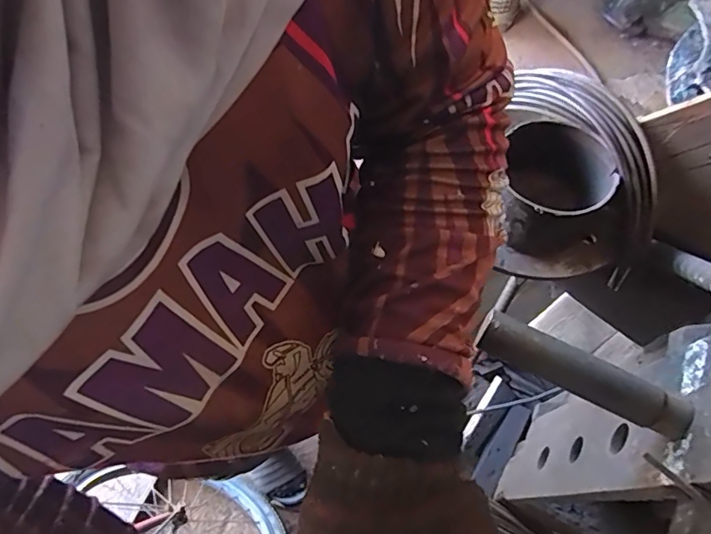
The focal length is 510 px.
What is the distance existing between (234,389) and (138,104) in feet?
0.616

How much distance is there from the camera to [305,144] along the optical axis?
0.739 ft

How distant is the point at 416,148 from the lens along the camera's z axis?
0.292m

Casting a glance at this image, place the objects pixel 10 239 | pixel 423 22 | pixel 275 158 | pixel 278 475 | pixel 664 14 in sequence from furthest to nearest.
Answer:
pixel 664 14
pixel 278 475
pixel 423 22
pixel 275 158
pixel 10 239

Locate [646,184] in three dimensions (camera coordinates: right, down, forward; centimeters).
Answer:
(27.2, -7.8, 50.2)

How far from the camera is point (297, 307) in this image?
0.316 meters

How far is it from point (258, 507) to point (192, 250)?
105.5cm

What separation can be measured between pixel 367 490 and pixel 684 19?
2187 millimetres

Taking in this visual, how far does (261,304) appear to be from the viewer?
0.963ft

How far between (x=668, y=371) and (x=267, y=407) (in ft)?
1.154

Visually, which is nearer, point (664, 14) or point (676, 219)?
point (676, 219)

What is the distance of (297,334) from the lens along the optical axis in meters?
0.318

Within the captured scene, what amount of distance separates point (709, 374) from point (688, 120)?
238 mm

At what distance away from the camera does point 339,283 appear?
0.330m

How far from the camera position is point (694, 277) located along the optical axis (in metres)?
0.462

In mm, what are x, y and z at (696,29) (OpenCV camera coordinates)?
(480, -335, 758)

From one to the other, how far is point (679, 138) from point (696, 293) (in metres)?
0.181

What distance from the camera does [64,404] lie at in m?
0.214

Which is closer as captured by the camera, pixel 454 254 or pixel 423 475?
pixel 423 475

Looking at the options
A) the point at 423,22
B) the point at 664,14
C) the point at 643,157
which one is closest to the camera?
the point at 423,22

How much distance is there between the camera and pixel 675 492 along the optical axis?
0.387m

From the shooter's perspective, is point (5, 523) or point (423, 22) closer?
point (423, 22)

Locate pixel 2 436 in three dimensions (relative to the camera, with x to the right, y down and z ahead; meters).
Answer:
(-0.156, 0.075, 0.215)
